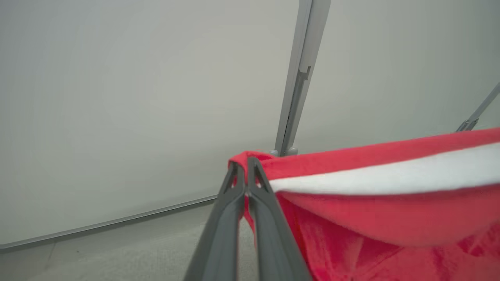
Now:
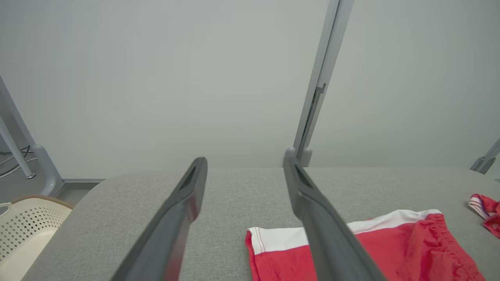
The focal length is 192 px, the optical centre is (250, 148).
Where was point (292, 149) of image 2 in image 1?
[274, 152]
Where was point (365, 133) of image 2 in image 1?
[356, 118]
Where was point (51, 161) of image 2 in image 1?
out of view
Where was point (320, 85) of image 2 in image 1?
[303, 69]
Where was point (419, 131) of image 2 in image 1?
[411, 104]
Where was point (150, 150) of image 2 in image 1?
[76, 198]
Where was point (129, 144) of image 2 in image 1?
[41, 198]
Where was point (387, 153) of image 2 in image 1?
[378, 134]
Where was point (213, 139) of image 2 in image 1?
[165, 164]
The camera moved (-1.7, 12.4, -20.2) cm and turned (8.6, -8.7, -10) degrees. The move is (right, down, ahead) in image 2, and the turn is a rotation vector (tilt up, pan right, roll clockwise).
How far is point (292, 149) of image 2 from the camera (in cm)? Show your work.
In image 1: (274, 152)
Lens distortion: small
With the camera's turn undone = (274, 152) rotated by (-8.6, 8.7, 10) degrees = (301, 189)
Shift in y = 189 - 149 = 40 px
Pixels from centre = 189 - 148 = 41 px
Depth = (focal length * move down - pixels from centre * move ahead) / shift = (192 * 12.4 - 41 * (-20.2)) / 40 = (2380.8 - (-828.2)) / 40 = 3209 / 40 = 80.2 cm
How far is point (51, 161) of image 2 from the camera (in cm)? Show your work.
In image 1: out of view, so can't triangulate
Depth ~ 72.0 cm
